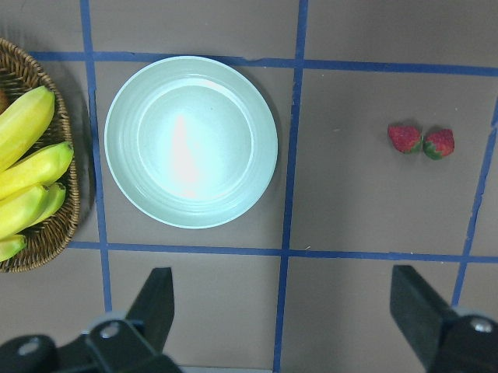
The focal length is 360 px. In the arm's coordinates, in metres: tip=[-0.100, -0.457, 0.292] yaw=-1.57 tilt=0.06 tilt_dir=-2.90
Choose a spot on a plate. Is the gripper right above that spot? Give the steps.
Plate: at (191, 144)
Going straight down, the gripper lands at: (267, 157)
Gap right in the image ≈ -0.090 m
Gap up in the image ≈ 0.016 m
Image right, in the arm's axes = (cos(yaw), sin(yaw)) = (cos(-1.57), sin(-1.57)) = (0.001, -1.000)
Image up, in the arm's axes = (-sin(yaw), cos(yaw)) = (1.000, 0.001)
Move = gap right × image right + gap up × image up = -0.090 × (0.001, -1.000) + 0.016 × (1.000, 0.001) = (0.016, 0.090) m
Target = tip + move = (-0.100, -0.457) + (0.016, 0.090) = (-0.084, -0.367) m
Distance to move = √(0.016² + 0.090²) = 0.091 m
Lined up (within 0.02 m)? 0.091 ≥ 0.02, so no
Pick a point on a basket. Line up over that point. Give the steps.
Basket: at (21, 74)
Going straight down, the gripper lands at: (267, 157)
Gap right in the image ≈ -0.272 m
Gap up in the image ≈ 0.100 m
Image right, in the arm's axes = (cos(yaw), sin(yaw)) = (cos(-1.57), sin(-1.57)) = (0.001, -1.000)
Image up, in the arm's axes = (-sin(yaw), cos(yaw)) = (1.000, 0.001)
Move = gap right × image right + gap up × image up = -0.272 × (0.001, -1.000) + 0.100 × (1.000, 0.001) = (0.100, 0.272) m
Target = tip + move = (-0.100, -0.457) + (0.100, 0.272) = (0.000, -0.185) m
Distance to move = √(0.100² + 0.272²) = 0.290 m
Lined up before moving (within 0.02 m)? 0.290 ≥ 0.02, so no
